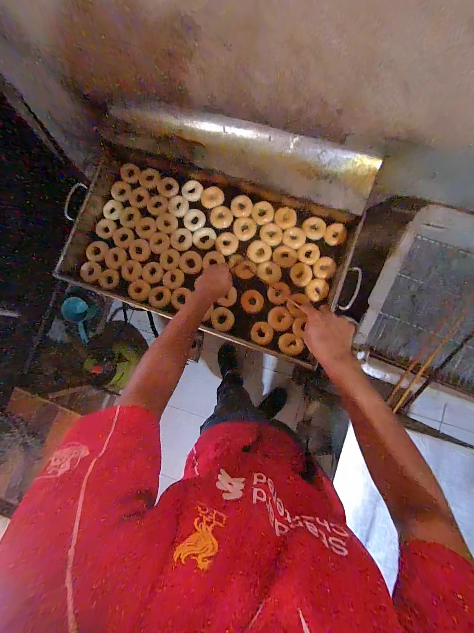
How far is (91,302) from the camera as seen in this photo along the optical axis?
60.1cm

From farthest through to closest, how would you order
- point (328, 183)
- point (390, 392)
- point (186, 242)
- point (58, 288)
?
point (186, 242) > point (328, 183) > point (390, 392) > point (58, 288)

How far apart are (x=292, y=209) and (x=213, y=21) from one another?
1.532 ft

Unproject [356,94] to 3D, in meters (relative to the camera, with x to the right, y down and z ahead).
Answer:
(0.294, -0.544, 0.595)

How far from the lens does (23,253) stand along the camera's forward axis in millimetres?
605

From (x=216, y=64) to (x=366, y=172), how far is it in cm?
47.5

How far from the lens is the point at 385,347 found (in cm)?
73.0

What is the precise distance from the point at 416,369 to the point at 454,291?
0.277m

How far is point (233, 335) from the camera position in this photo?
0.752m

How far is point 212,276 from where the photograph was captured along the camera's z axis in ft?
2.556

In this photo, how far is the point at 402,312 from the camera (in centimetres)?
76.5

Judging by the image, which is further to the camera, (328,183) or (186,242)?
(186,242)

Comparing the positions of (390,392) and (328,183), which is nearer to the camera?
(390,392)

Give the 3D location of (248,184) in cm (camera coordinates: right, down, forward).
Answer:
(3.7, -42.2, 77.4)

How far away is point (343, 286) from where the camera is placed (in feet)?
2.230

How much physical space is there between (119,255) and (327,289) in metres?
0.684

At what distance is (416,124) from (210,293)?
68.7 centimetres

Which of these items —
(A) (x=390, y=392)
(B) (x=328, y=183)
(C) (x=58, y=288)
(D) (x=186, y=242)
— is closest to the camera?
(C) (x=58, y=288)

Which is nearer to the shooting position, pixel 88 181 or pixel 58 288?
pixel 58 288

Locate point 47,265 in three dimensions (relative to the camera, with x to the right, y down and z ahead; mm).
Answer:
(-550, -147, 700)

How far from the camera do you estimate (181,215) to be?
805 mm

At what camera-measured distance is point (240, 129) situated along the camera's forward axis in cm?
69.2

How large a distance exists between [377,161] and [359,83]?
179 mm
